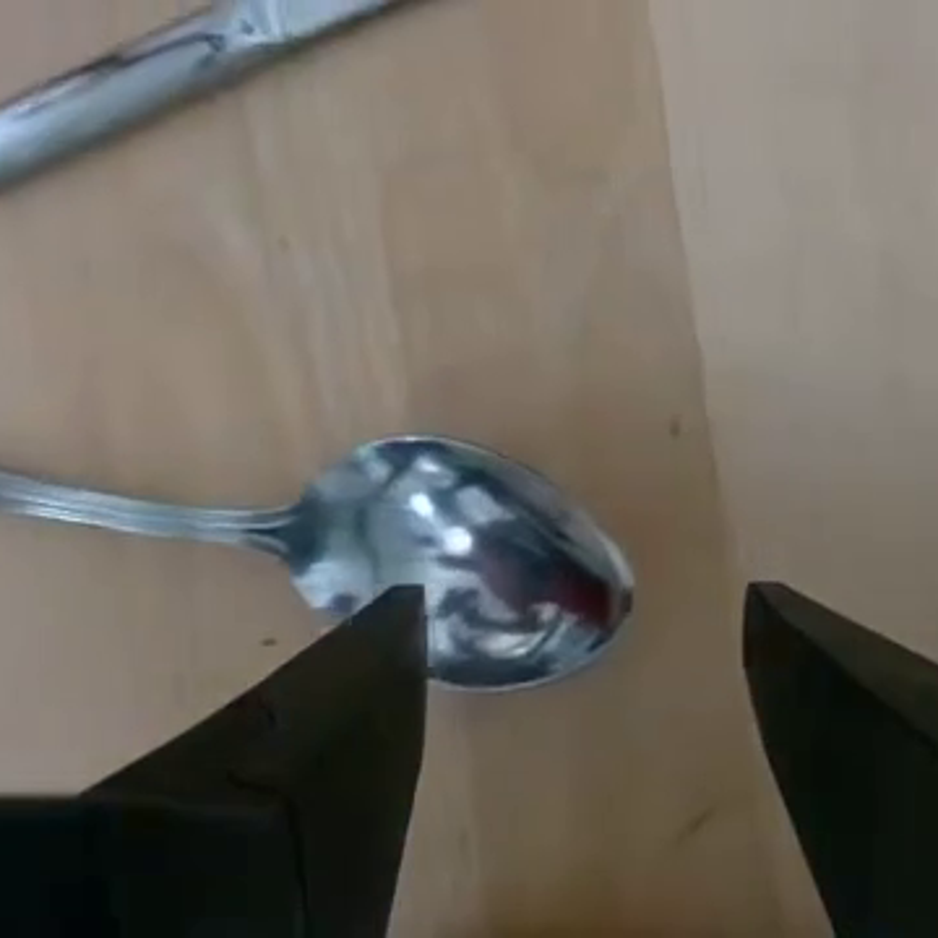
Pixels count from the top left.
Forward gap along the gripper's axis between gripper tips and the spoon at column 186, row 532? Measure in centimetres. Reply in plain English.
The spoon at column 186, row 532: 3.9 centimeters.
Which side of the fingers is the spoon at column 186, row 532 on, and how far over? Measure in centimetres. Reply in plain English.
6.7 centimeters left, approximately.
